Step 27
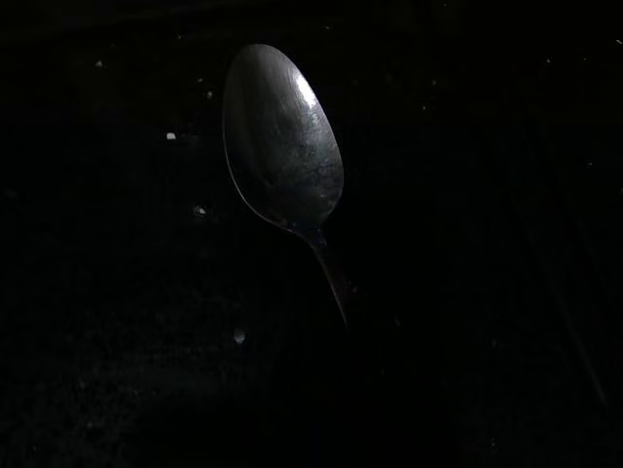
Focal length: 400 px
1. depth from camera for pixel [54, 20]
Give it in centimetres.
16.6 cm
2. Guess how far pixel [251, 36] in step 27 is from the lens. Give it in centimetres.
18.4 cm
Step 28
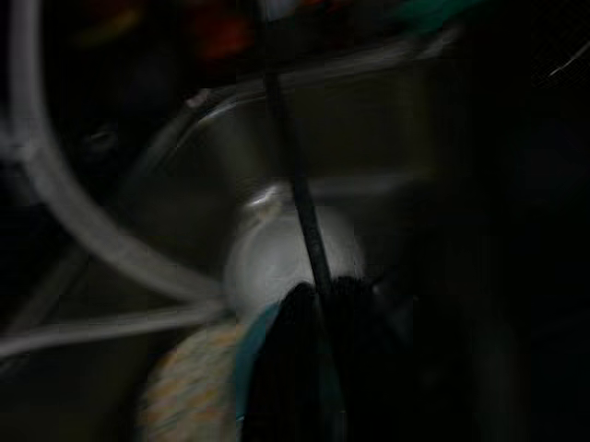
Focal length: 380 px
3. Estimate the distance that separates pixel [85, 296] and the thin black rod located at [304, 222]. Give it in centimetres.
34.3 cm
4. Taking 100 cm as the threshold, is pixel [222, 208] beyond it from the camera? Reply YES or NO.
NO
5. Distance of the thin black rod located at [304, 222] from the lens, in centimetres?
10.9 cm
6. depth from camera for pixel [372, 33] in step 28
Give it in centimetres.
47.4 cm
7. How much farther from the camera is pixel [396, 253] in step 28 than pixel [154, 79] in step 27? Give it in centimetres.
28.6 cm
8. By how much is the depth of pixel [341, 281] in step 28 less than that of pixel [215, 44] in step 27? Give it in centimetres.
8.5 cm
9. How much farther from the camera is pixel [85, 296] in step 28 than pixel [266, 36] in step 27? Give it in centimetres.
18.1 cm
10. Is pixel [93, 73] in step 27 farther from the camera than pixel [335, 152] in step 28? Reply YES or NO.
NO
